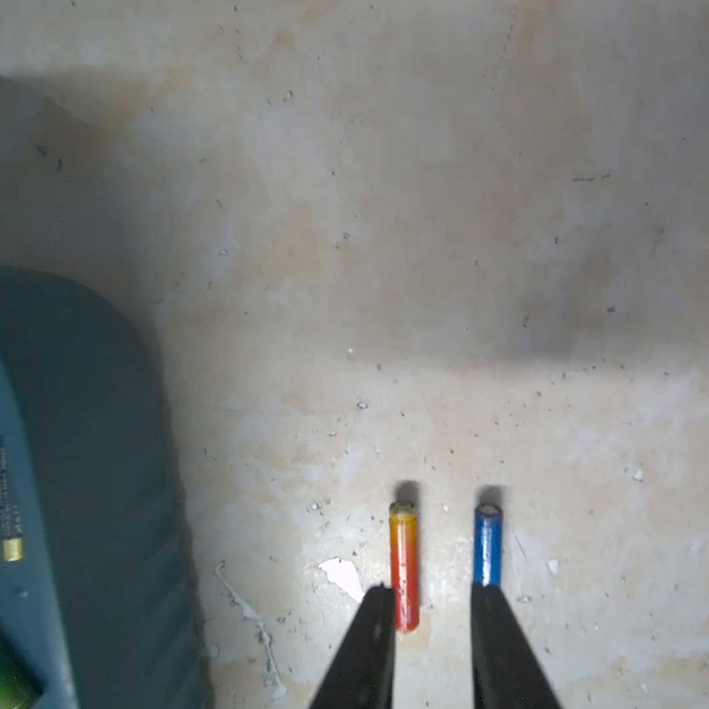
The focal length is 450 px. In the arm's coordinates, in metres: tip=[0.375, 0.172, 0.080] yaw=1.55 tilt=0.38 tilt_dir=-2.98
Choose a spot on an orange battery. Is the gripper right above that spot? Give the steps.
Orange battery: pixel (401, 510)
Going straight down, the gripper lands at: (426, 491)
Offset right in the image ~ -0.008 m
Offset up in the image ~ -0.003 m
Image right, in the arm's axes = (cos(yaw), sin(yaw)) = (cos(1.55), sin(1.55)) = (0.021, 1.000)
Image up, in the arm's axes = (-sin(yaw), cos(yaw)) = (-1.000, 0.021)
Move = offset right * image right + offset up * image up = -0.008 * (0.021, 1.000) + (-0.003) * (-1.000, 0.021) = (0.003, -0.008) m
Goal = tip + move = (0.375, 0.172) + (0.003, -0.008) = (0.378, 0.164) m
Length of the move = sqrt(0.003**2 + (-0.008)**2) = 0.009 m
Lined up (within 0.02 m)? 0.009 < 0.02, so yes
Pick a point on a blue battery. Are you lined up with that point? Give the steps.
Blue battery: pixel (486, 513)
Going straight down, the gripper lands at: (426, 491)
Offset right in the image ~ 0.021 m
Offset up in the image ~ -0.005 m
Image right, in the arm's axes = (cos(yaw), sin(yaw)) = (cos(1.55), sin(1.55)) = (0.021, 1.000)
Image up, in the arm's axes = (-sin(yaw), cos(yaw)) = (-1.000, 0.021)
Move = offset right * image right + offset up * image up = 0.021 * (0.021, 1.000) + (-0.005) * (-1.000, 0.021) = (0.005, 0.021) m
Goal = tip + move = (0.375, 0.172) + (0.005, 0.021) = (0.380, 0.193) m
Length of the move = sqrt(0.005**2 + 0.021**2) = 0.022 m
Lined up (within 0.02 m)? 0.022 >= 0.02, so no
